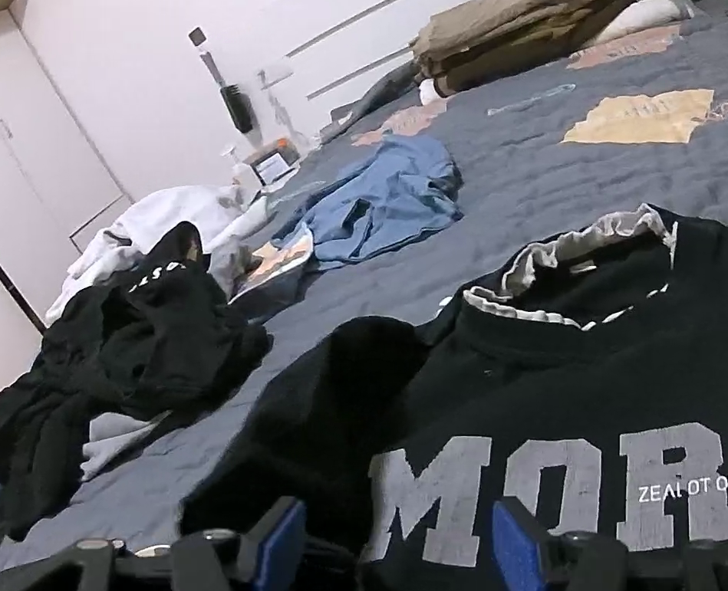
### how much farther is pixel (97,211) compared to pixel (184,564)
228.6 cm.

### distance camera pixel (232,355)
57.0 cm.

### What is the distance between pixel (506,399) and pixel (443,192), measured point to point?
39.9 cm.

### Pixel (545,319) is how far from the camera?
36.0 cm.

